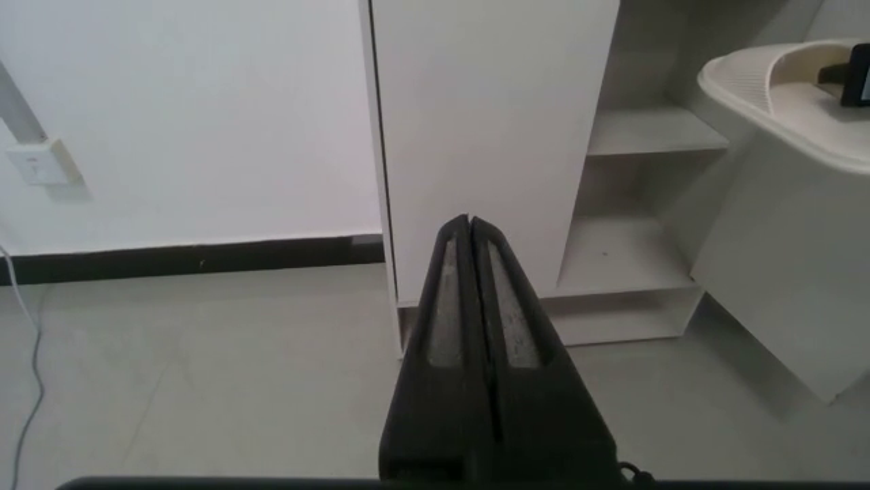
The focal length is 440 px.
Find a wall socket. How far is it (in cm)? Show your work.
Location: (44, 164)
Endpoints: (40, 143), (46, 184)
Span in the image = √((46 - 40)² + (184 - 143)²) = 41 px
Real span ≈ 6.1 cm
Distance from the camera = focal length × real span / span in the image = 440 × 6.1 / 41 = 65.5 cm
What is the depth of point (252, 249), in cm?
77.1
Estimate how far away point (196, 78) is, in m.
0.609
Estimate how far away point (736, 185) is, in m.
0.527
